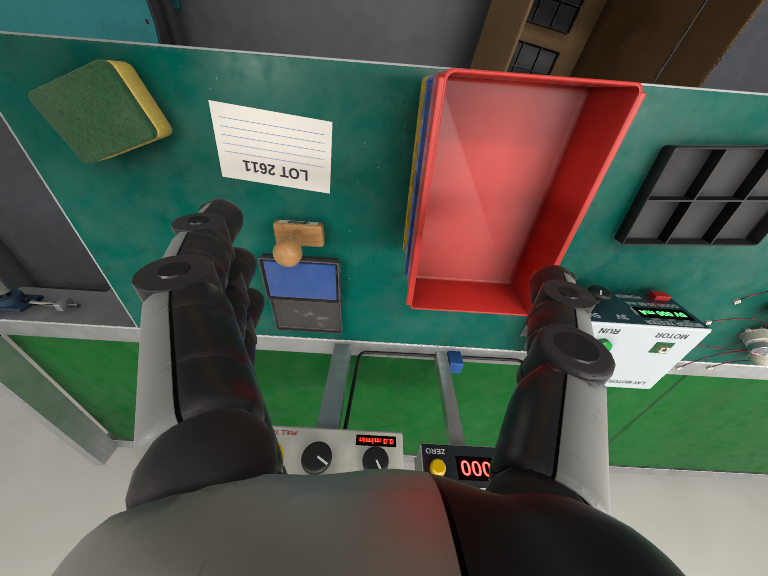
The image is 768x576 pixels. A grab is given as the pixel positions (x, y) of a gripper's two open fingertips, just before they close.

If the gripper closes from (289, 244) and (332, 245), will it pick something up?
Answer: No

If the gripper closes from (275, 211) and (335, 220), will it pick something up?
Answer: No

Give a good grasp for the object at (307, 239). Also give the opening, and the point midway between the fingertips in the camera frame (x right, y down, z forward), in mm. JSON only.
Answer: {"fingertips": [[271, 245], [314, 249]], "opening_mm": 51, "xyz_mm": [-108, -48, 330]}

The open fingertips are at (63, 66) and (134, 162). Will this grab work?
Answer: Yes

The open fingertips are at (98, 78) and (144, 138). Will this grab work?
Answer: No

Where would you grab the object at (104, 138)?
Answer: [[74, 61], [145, 157]]

